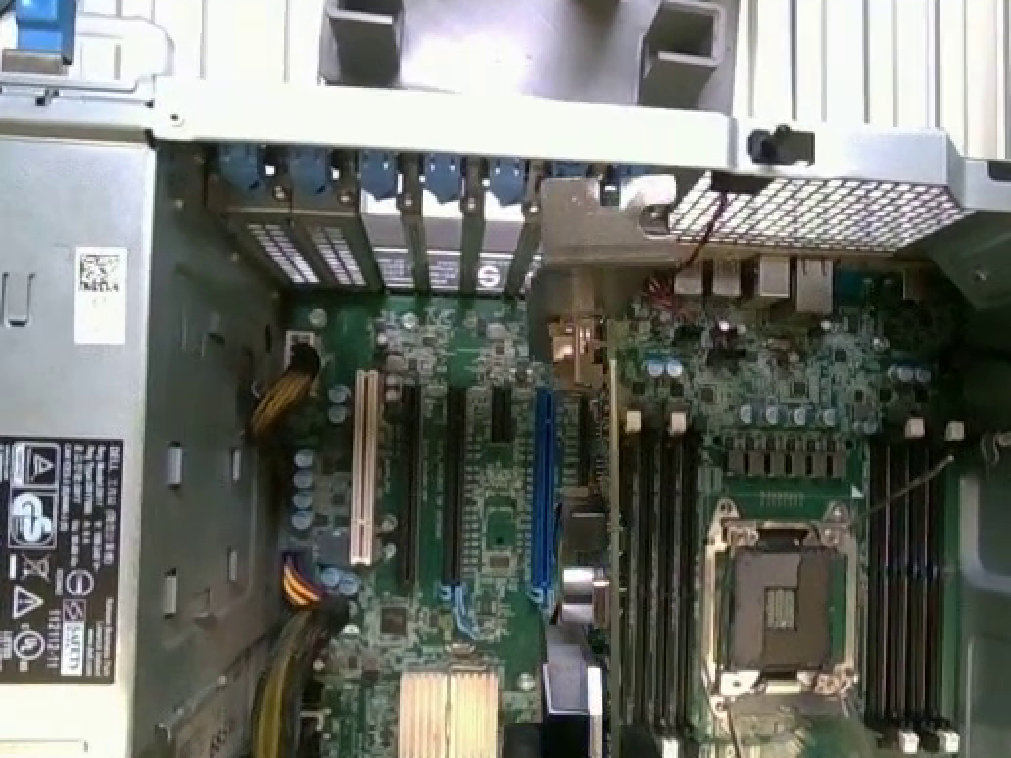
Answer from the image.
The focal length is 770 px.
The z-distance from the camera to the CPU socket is 37 cm.
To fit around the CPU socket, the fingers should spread 8 cm.
